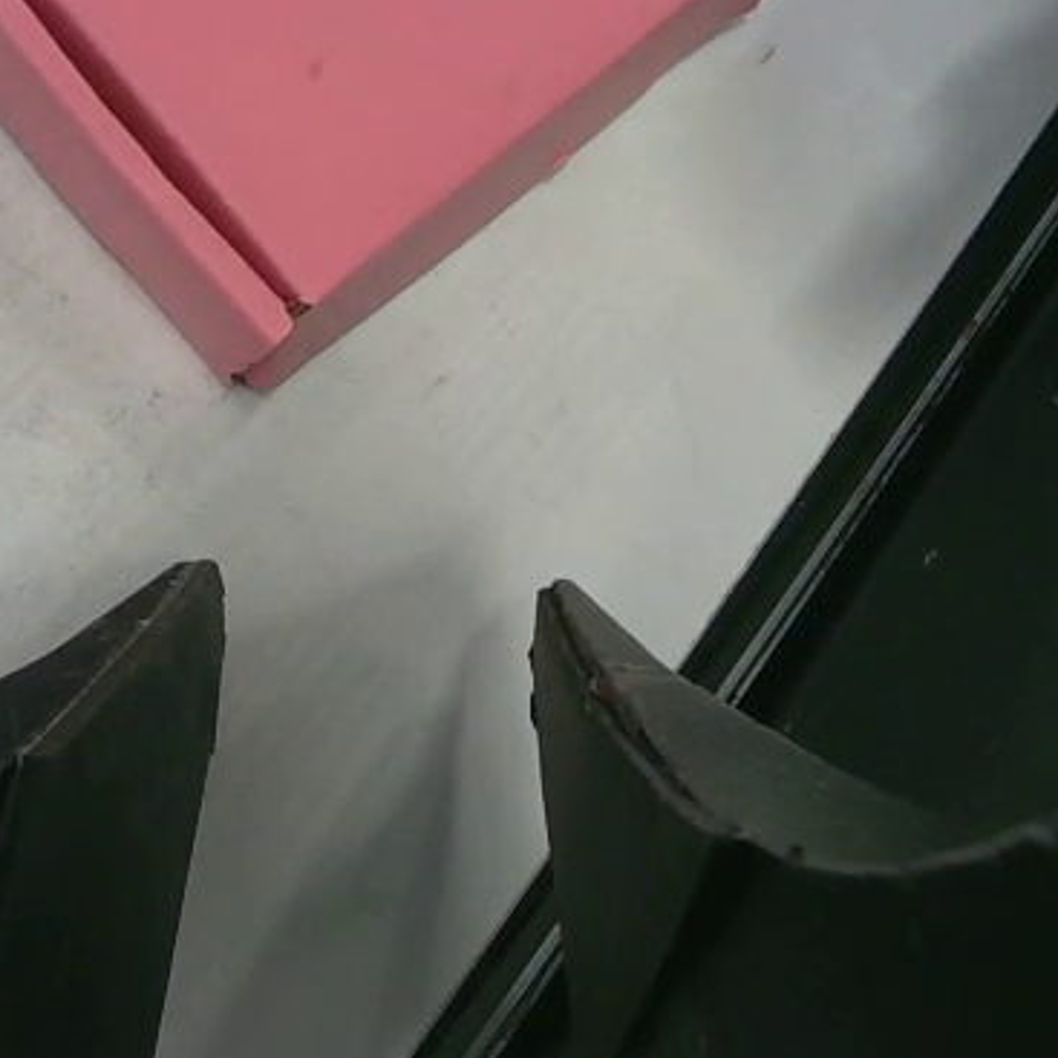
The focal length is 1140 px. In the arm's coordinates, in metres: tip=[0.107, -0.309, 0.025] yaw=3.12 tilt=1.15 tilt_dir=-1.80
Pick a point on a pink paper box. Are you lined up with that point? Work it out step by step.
Pink paper box: at (289, 15)
Where the gripper would land if lowered straight down: (340, 606)
Error right in the picture ≈ -0.020 m
Error up in the picture ≈ 0.072 m
Picture right, in the arm's axes = (cos(yaw), sin(yaw)) = (cos(3.12), sin(3.12)) = (-1.000, 0.022)
Picture up, in the arm's axes = (-sin(yaw), cos(yaw)) = (-0.022, -1.000)
Move = error right × picture right + error up × picture up = -0.020 × (-1.000, 0.022) + 0.072 × (-0.022, -1.000) = (0.018, -0.072) m
New position = tip + move = (0.107, -0.309) + (0.018, -0.072) = (0.125, -0.381) m
Distance to move = √(0.018² + (-0.072)²) = 0.074 m
Lined up (within 0.02 m)? 0.074 ≥ 0.02, so no
